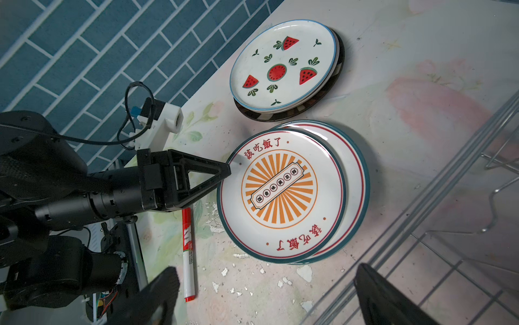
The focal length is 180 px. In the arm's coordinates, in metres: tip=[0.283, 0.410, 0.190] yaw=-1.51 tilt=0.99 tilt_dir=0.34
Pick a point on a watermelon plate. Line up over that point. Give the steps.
Watermelon plate: at (280, 67)
Going straight down, the gripper lands at: (314, 270)
Gap right in the picture ≈ -0.015 m
Gap up in the picture ≈ 0.332 m
Picture right, in the arm's axes = (cos(yaw), sin(yaw)) = (cos(-1.51), sin(-1.51)) = (0.061, -0.998)
Picture up, in the arm's axes = (-sin(yaw), cos(yaw)) = (0.998, 0.061)
Move = gap right * picture right + gap up * picture up = -0.015 * (0.061, -0.998) + 0.332 * (0.998, 0.061) = (0.330, 0.035) m
Target = tip + move = (0.283, 0.410) + (0.330, 0.035) = (0.613, 0.445) m
Distance to move = sqrt(0.330^2 + 0.035^2) = 0.332 m
Lined up already (within 0.02 m)? 0.332 >= 0.02, so no
